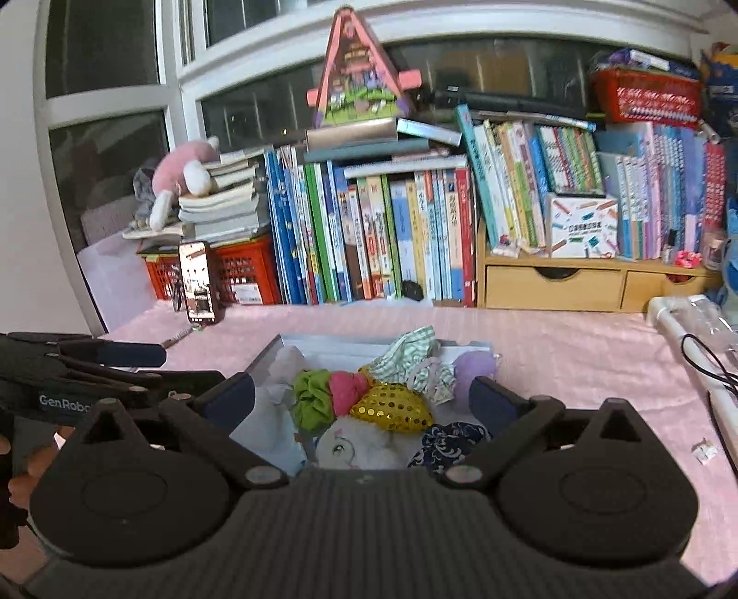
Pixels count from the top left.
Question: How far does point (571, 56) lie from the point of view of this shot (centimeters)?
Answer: 51.9 cm

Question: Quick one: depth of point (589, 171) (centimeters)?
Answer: 45.4 cm

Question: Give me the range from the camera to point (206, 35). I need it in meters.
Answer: 0.693 m

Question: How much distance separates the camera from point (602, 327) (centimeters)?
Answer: 43.0 cm

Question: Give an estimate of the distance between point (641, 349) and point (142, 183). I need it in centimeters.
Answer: 105.7 cm

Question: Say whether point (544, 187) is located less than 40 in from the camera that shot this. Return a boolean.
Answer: true

